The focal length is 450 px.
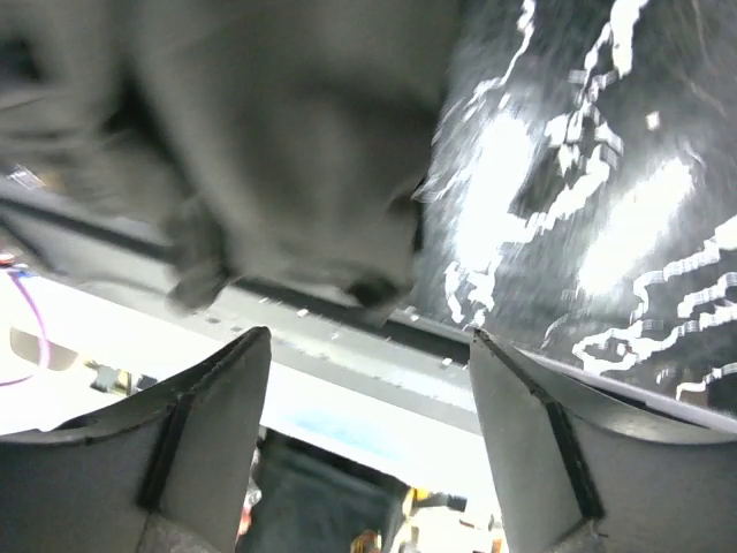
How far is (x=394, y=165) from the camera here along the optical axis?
122 mm

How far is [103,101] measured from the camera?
0.374ft

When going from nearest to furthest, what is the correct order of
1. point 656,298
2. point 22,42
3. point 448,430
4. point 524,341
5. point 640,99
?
1. point 640,99
2. point 22,42
3. point 656,298
4. point 524,341
5. point 448,430

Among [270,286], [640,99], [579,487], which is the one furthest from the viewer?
[270,286]

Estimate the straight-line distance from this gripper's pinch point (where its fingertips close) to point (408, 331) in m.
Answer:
0.092

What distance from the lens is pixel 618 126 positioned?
10.0 cm

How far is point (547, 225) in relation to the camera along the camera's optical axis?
5.32 inches

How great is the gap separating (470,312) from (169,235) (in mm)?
123

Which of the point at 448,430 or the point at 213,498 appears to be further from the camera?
the point at 448,430

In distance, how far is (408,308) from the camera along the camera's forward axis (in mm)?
214

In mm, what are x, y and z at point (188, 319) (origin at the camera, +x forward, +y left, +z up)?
(346, 142, -29)

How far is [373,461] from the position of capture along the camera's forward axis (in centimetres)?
66.5

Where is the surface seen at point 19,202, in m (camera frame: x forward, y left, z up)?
(0.278, 0.221, 0.049)

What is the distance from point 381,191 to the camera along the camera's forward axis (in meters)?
0.125

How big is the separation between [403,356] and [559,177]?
164 millimetres

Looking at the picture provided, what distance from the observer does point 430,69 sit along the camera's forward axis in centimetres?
10.4

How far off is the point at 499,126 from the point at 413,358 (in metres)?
0.171

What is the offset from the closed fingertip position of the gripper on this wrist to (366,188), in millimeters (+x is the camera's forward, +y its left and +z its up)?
(-24, 0, 45)

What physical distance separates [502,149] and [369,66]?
0.131ft

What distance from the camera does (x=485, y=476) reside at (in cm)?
47.8

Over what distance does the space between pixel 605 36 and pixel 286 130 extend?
74 millimetres

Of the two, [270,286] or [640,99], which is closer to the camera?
[640,99]

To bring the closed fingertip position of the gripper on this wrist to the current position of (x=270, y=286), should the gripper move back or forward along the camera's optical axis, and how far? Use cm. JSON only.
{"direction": "forward", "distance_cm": 10.6}

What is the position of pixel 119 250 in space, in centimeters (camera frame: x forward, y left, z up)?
(27.7, 15.7, 1.9)

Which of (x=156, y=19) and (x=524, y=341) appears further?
(x=524, y=341)

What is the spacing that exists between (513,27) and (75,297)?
45.9 centimetres

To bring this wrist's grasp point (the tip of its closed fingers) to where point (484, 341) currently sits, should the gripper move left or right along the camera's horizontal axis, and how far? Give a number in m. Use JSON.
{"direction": "right", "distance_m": 0.035}
